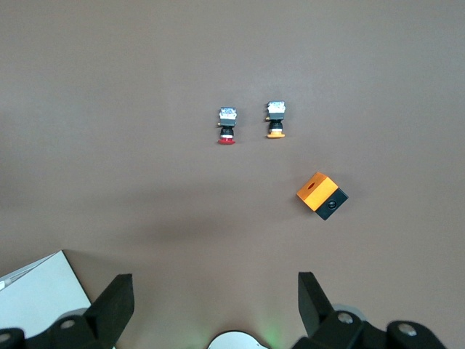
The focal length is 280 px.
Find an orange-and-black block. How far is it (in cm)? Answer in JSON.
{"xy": [320, 193], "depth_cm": 58.5}
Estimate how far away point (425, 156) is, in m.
0.647
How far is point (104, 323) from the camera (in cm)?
11.7
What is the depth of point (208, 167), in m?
0.655
